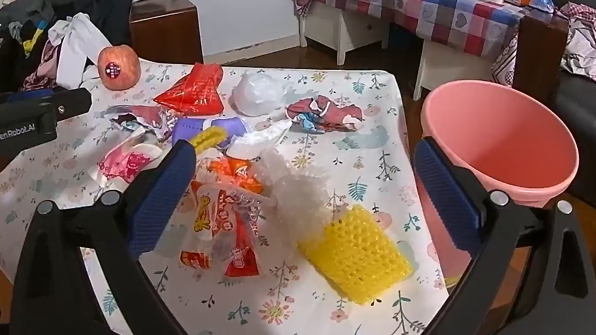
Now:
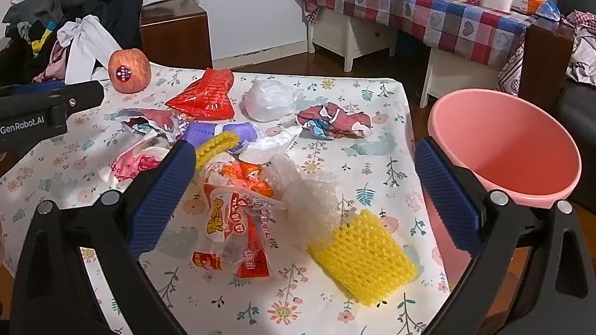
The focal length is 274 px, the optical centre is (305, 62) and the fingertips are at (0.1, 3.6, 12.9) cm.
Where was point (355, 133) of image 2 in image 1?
[346, 126]
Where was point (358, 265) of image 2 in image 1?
[351, 262]
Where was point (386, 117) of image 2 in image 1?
[378, 109]
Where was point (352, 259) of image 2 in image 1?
[344, 256]
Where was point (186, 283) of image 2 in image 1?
[175, 282]
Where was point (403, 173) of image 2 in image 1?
[396, 166]
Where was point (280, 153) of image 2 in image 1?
[269, 148]
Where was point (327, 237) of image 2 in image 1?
[318, 234]
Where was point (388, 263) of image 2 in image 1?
[381, 260]
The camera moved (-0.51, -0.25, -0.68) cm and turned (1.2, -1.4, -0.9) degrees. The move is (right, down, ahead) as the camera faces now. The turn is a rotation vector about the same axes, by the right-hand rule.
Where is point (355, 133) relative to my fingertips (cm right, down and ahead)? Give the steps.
Match in image 1: (346, 126)
Lens distortion: small
Corrected for the turn = (346, 126) rotated by (-1.2, 1.4, 0.9) degrees = (352, 133)
Disparity in x = 352 - 355 = -3 px, too small to triangulate
Depth by eye ≈ 32.2 cm
Right of the camera ≈ 6.2 cm
Down from the camera ≈ 8.6 cm
Offset = (right, down, depth) - fingertips = (6.2, 8.6, 32.2) - (0.1, 3.6, 12.9) = (6.1, 5.0, 19.3) cm
Between the fingers? no
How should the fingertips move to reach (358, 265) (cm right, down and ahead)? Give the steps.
Match in image 1: (351, 262)
Lens distortion: too large to triangulate
Depth by eye ≈ 15.9 cm
Right of the camera ≈ 4.0 cm
Down from the camera ≈ 15.1 cm
Offset = (right, down, depth) - fingertips = (4.0, 15.1, 15.9) - (0.1, 3.6, 12.9) = (3.9, 11.5, 3.0) cm
Between the fingers? no
